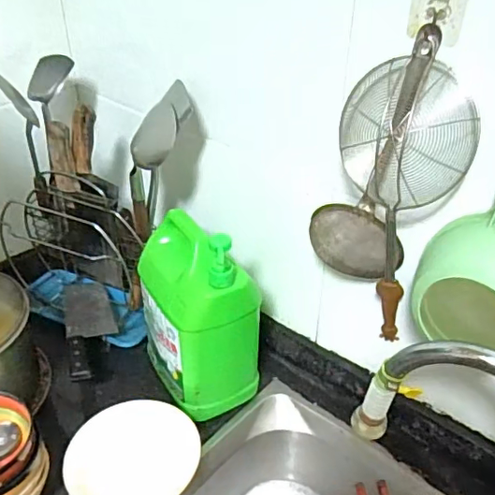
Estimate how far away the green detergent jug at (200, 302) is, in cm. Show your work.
Edges: (180, 209), (208, 421)
Actual size ≈ 32.3 cm
Apparent size = √((208 - 180)² + (421 - 209)²) = 214 px
Focal length ≈ 540 px
Distance = focal length × actual size / apparent size = 540 × 32.3 / 214 = 81.5 cm
